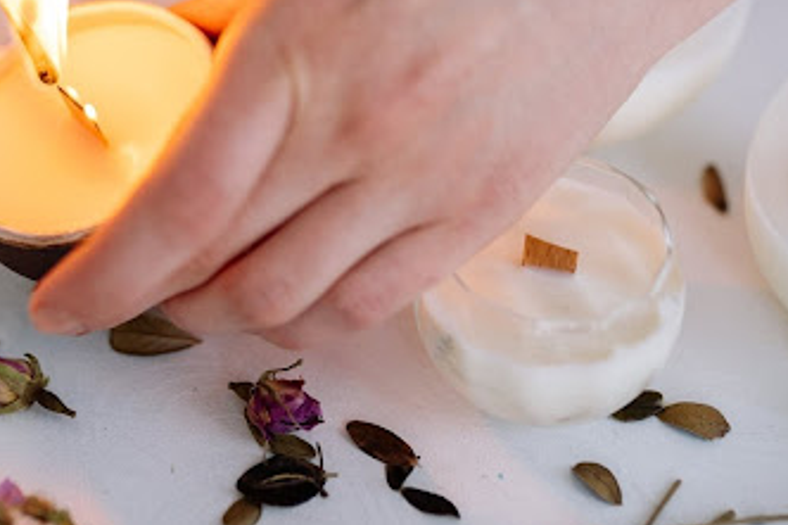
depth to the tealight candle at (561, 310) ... 15.6 in
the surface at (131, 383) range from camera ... 16.4 in
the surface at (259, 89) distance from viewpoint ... 14.3 in
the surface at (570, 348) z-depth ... 15.0 in
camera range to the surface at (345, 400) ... 16.2 in
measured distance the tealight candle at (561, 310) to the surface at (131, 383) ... 3.8 in
